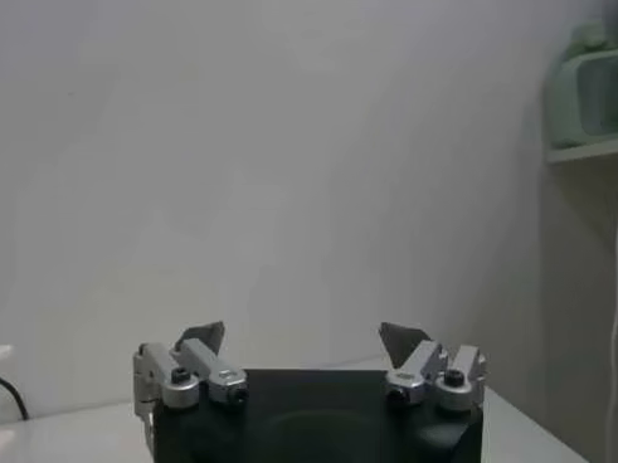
the spot at pixel (123, 98) camera range (cm): 57.8
estimated depth of the spot at pixel (297, 264) (cm): 62.7
camera-to-spot at pixel (261, 122) distance (cm): 60.7
the spot at pixel (42, 278) camera distance (cm): 57.6
